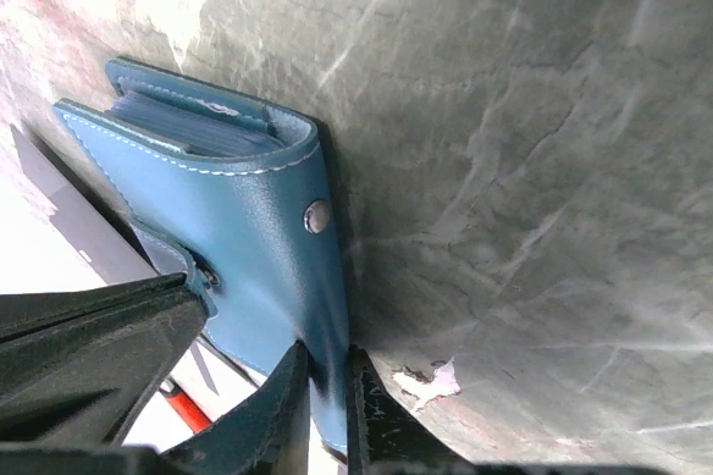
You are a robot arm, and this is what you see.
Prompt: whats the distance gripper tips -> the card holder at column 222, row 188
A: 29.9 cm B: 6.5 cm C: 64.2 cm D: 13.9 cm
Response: B

